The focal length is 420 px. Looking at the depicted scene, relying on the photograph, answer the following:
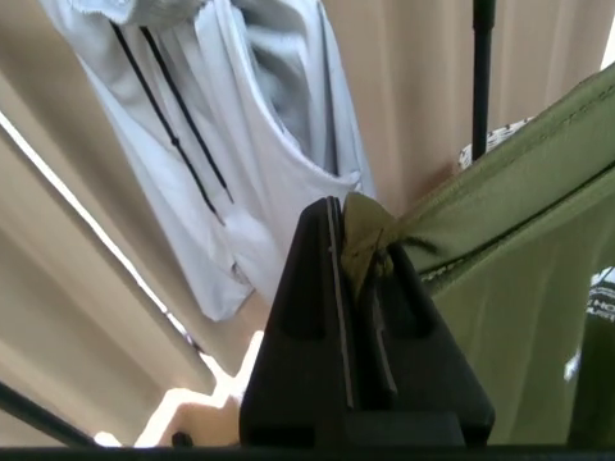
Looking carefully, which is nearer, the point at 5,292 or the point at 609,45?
the point at 5,292

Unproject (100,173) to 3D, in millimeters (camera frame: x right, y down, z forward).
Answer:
(-313, -86, 623)

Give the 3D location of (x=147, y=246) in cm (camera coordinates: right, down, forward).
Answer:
(-28.2, 2.8, 72.8)

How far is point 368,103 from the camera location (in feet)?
2.62

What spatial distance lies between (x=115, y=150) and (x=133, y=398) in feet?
1.95

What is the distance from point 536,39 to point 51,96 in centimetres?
97.2

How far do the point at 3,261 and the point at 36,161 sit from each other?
7.07 inches

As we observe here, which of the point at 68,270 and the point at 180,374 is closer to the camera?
the point at 68,270

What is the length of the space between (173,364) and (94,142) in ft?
1.74

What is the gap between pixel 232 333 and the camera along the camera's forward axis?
37.43 inches

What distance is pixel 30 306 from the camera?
0.68m

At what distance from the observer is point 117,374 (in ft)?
2.83

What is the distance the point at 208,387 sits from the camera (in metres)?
1.02

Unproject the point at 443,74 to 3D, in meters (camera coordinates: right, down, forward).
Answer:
(0.276, -0.317, 0.843)

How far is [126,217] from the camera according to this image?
67.8cm

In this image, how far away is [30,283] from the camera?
66.1 centimetres

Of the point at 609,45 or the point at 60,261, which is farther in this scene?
the point at 609,45

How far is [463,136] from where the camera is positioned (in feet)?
3.18

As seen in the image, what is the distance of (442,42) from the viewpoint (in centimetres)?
79.7

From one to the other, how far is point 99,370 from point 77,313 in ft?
0.55

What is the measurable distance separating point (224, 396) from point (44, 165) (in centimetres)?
68.0
